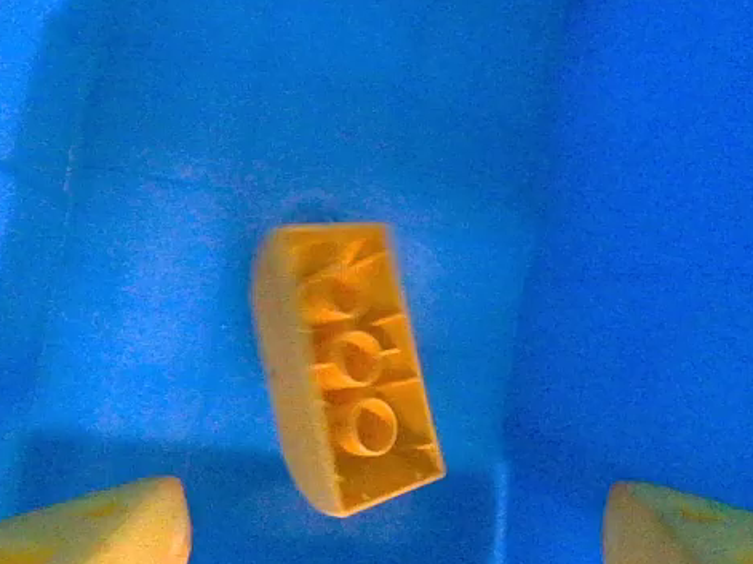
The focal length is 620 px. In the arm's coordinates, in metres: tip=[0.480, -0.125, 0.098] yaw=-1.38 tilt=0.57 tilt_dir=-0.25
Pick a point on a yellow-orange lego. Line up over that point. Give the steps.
Yellow-orange lego: at (346, 366)
Where the gripper would land: (347, 457)
Offset right in the image ≈ 0.000 m
Offset up in the image ≈ 0.018 m
Image right, in the arm's axes = (cos(yaw), sin(yaw)) = (cos(-1.38), sin(-1.38)) = (0.190, -0.982)
Image up, in the arm's axes = (-sin(yaw), cos(yaw)) = (0.982, 0.190)
Move = offset right * image right + offset up * image up = 0.000 * (0.190, -0.982) + 0.018 * (0.982, 0.190) = (0.018, 0.003) m
Goal = tip + move = (0.480, -0.125) + (0.018, 0.003) = (0.498, -0.122) m
Length of the move = sqrt(0.018^2 + 0.003^2) = 0.018 m
Lined up already (within 0.02 m)? 0.018 < 0.02, so yes
